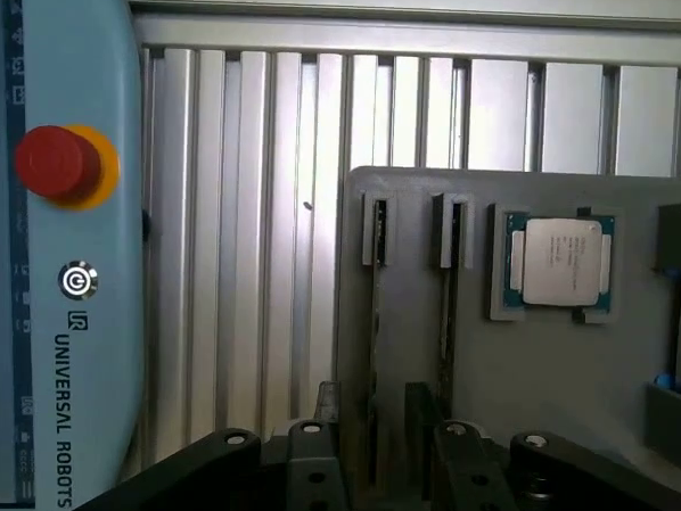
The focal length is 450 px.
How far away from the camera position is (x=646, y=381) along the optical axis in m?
0.23

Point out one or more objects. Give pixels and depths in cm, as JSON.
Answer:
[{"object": "thin green ram stick", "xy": [377, 323], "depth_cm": 22.6}, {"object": "grey holder", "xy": [546, 378], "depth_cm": 23.1}]

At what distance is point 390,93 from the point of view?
0.784ft

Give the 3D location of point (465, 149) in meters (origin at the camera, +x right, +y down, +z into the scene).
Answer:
(0.066, -0.056, 0.238)

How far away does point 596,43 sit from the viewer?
23.6 centimetres

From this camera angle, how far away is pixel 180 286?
0.780 feet

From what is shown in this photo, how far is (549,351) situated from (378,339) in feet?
0.29

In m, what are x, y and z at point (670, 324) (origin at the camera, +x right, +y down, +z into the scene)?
(0.171, 0.036, 0.230)

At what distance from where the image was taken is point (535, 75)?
239 mm

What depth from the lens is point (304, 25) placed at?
236mm

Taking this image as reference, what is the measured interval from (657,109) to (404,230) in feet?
0.49

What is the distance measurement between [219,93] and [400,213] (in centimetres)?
11.4

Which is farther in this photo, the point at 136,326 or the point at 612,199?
the point at 612,199

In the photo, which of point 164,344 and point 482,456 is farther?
point 164,344

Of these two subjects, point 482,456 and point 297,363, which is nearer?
point 482,456

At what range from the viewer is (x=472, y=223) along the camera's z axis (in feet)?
0.68

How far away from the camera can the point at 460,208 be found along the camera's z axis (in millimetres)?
207

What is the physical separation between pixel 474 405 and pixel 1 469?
229mm
